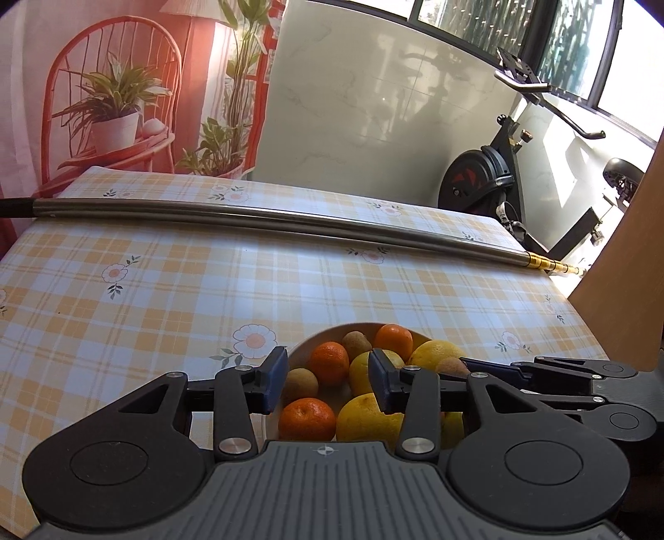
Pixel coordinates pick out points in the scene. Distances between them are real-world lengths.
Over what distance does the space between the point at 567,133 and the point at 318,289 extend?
139.3 centimetres

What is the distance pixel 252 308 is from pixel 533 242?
3.400 feet

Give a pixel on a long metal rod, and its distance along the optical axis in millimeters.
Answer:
(270, 218), 385 millimeters

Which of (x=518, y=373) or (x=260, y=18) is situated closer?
(x=518, y=373)

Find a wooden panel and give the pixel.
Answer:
(623, 258)

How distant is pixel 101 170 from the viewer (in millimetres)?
451

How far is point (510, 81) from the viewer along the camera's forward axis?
2.428ft

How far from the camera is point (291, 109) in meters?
1.231

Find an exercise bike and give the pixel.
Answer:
[498, 179]

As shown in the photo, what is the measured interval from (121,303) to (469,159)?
1450 millimetres

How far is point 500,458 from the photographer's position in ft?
0.164

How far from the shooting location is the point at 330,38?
1039 millimetres

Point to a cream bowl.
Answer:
(332, 330)

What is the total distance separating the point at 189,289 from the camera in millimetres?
293

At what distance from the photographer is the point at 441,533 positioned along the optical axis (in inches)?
1.40

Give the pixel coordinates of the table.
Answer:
(166, 283)

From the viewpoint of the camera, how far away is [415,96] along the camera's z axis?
1.267m

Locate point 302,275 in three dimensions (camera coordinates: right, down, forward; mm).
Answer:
(-27, -7, 351)

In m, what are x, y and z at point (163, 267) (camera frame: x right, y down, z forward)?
(-0.177, -0.015, 0.307)

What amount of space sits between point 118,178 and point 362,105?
1182 mm

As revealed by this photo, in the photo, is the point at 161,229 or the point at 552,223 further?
the point at 552,223

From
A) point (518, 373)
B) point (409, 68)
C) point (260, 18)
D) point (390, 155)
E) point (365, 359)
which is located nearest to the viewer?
point (518, 373)
